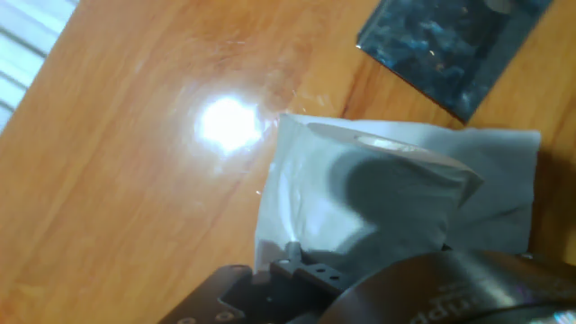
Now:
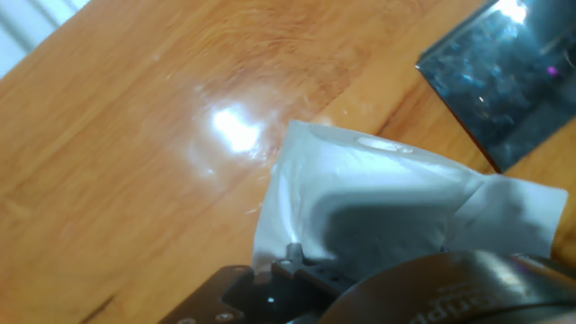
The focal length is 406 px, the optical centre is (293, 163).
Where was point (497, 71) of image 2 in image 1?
[435, 27]
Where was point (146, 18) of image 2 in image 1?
[91, 78]
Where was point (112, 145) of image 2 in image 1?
[97, 206]
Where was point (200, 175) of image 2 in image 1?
[187, 209]
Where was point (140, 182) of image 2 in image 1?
[135, 231]
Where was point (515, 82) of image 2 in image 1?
[454, 33]
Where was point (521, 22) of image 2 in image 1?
out of view
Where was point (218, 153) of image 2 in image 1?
[198, 183]
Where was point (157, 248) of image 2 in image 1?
[170, 287]
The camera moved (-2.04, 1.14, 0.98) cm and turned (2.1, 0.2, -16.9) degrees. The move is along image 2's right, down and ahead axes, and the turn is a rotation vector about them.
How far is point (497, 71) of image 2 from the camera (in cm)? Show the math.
Same point in image 1: (435, 27)
Lens distortion: small
With the camera's turn undone = (435, 27) rotated by (-2.1, -0.2, 16.9) degrees = (463, 90)
Shift in x = 463 − 497 = -34 px
Pixels from centre = 463 − 293 = 170 px
Depth = (focal length × move right − pixels from centre × move ahead) ÷ shift = (406 × (-2.04) − 170 × 0.98) ÷ (-34) = (-828.24 − 166.6) ÷ (-34) = -994.84 ÷ (-34) = 29.3 cm
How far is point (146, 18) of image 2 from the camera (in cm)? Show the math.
Same point in image 1: (91, 78)
Lens distortion: small
With the camera's turn undone = (91, 78) rotated by (-2.1, -0.2, 16.9) degrees = (122, 38)
Shift in x = 122 − 146 = -24 px
Pixels from centre = 122 − 293 = -171 px
Depth = (focal length × move right − pixels from centre × move ahead) ÷ shift = (406 × (-2.04) − (-171) × 0.98) ÷ (-24) = (-828.24 − (-167.58)) ÷ (-24) = -660.66 ÷ (-24) = 27.5 cm
